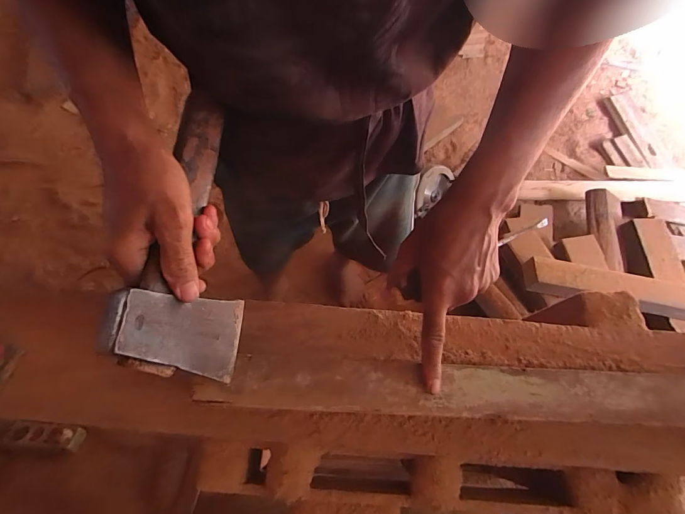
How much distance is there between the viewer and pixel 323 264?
4.010 feet

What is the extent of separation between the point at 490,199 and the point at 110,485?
115.3cm

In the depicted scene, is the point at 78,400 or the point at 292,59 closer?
the point at 292,59

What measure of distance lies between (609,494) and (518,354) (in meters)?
0.169

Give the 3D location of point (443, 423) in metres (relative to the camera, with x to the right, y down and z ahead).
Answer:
(0.115, 0.188, 0.397)

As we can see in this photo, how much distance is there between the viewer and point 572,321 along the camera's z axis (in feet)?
1.643

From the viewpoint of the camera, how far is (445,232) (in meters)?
0.320

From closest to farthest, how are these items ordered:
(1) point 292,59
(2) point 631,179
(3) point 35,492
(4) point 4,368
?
(1) point 292,59
(4) point 4,368
(3) point 35,492
(2) point 631,179

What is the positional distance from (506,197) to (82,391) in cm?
50.8

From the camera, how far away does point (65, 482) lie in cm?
92.2

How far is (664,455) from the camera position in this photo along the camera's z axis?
0.370m

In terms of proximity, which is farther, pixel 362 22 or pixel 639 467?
pixel 639 467

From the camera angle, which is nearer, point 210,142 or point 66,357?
point 210,142

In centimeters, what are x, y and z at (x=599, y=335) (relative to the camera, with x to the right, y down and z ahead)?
(31.6, 9.6, 43.1)

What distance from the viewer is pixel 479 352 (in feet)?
1.388

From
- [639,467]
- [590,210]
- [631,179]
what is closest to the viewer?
[639,467]

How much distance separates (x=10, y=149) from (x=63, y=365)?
1511 millimetres

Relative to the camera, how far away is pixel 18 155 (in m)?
1.403

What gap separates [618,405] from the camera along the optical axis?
12.43 inches

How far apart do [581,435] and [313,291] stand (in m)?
0.903

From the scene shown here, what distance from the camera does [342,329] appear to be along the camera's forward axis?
0.435 metres

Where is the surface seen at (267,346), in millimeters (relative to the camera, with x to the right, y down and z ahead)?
(-92, 109, 428)

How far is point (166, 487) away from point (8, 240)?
1043 mm
